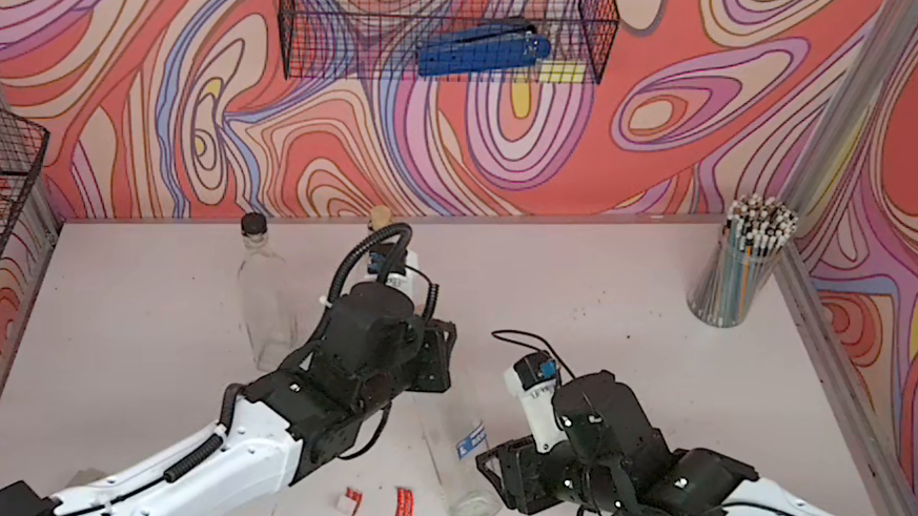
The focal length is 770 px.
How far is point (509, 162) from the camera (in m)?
1.193
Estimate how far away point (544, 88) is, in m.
1.094
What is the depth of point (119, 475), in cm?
50.3
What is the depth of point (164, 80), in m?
1.073
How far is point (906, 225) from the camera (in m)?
0.994
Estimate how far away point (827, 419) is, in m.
1.013
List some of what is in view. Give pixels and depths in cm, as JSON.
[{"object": "blue tool in basket", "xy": [485, 48], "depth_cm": 82.9}, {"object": "metal cup with pencils", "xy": [757, 226], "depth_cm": 96.8}]
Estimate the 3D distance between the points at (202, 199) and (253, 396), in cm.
70.4
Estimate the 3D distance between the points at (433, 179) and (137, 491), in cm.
82.7
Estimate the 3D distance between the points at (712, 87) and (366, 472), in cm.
72.6
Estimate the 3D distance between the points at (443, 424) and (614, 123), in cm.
57.5
